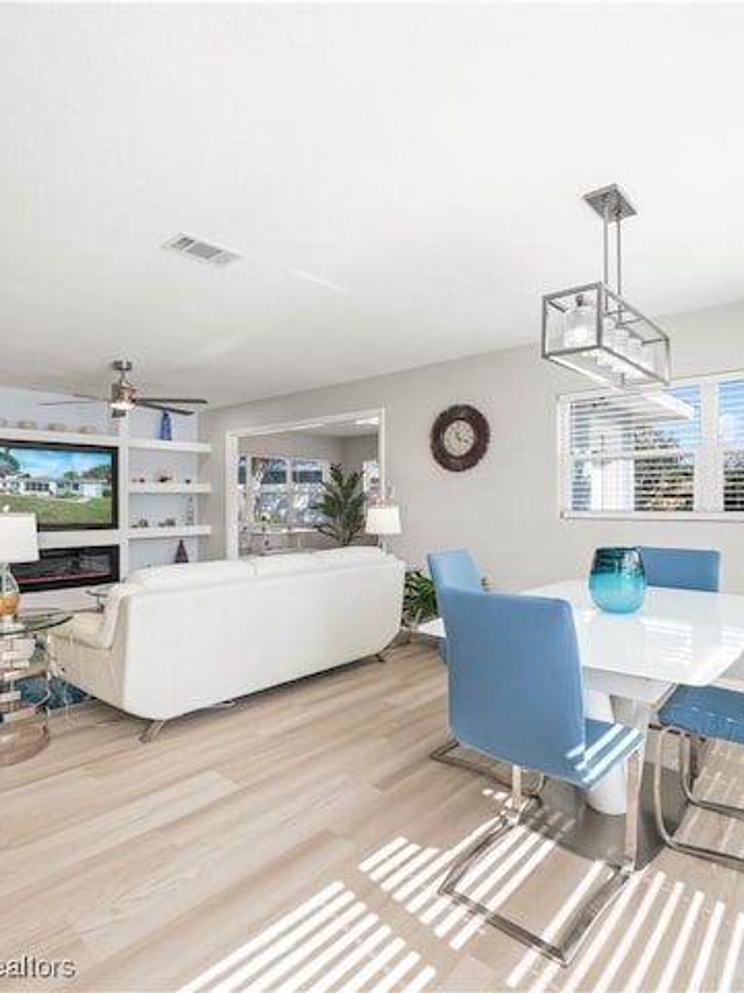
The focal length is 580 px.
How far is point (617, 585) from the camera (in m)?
2.47
